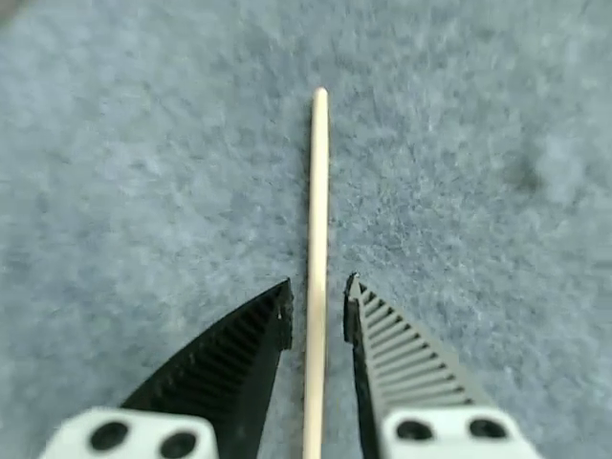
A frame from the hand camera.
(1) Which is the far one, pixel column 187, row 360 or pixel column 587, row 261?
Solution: pixel column 587, row 261
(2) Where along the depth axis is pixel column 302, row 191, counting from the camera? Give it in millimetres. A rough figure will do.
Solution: 152 mm
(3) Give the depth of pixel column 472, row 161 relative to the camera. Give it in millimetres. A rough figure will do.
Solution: 141 mm
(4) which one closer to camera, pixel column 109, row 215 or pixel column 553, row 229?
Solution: pixel column 553, row 229
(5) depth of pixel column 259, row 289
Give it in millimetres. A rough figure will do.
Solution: 153 mm
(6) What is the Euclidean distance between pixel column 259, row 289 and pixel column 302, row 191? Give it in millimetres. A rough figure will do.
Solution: 38 mm
